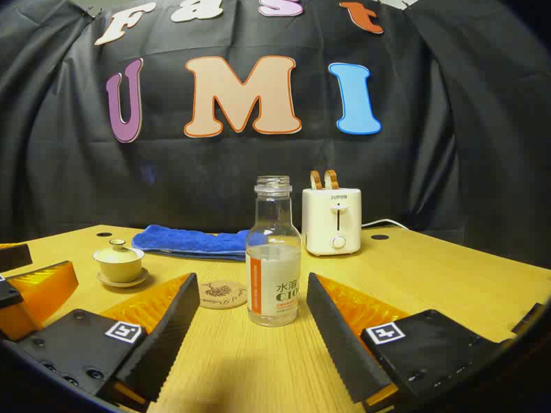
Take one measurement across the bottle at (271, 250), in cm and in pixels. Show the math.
Actual size ~ 5.7 cm
Edge pixels: (246, 250), (300, 250)
Size in the image = 300 - 246 = 54 px
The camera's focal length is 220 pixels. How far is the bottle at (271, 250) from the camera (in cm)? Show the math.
Depth = focal length * actual size / size in the image = 220 * 5.7 / 54 = 23.2 cm
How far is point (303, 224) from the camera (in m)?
0.60
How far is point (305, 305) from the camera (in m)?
0.26
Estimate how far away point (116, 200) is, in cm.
69.9
